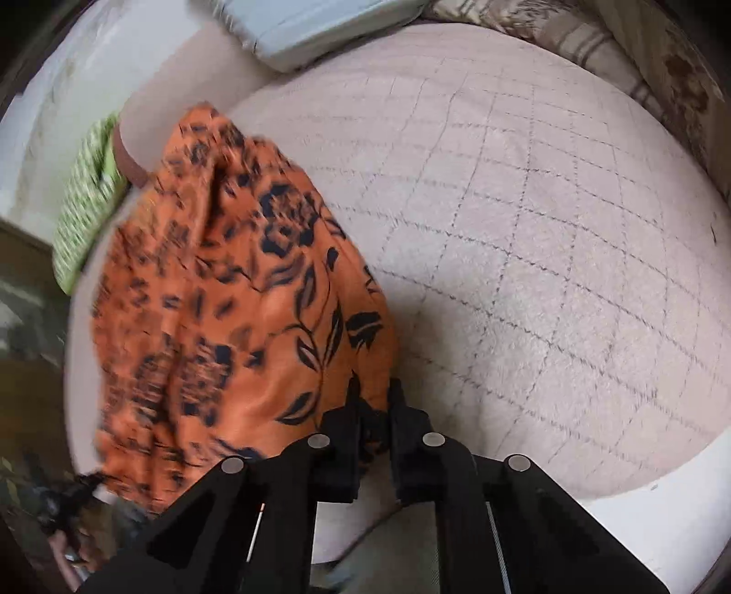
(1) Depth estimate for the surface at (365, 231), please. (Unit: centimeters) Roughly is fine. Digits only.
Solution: 19
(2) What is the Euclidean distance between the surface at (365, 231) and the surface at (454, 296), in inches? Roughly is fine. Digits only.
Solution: 3
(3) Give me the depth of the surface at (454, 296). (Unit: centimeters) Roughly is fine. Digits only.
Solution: 16
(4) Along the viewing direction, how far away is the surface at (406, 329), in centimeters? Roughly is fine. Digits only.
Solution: 16
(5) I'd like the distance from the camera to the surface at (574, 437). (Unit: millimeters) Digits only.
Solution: 116
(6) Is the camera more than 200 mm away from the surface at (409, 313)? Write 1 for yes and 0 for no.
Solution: 0
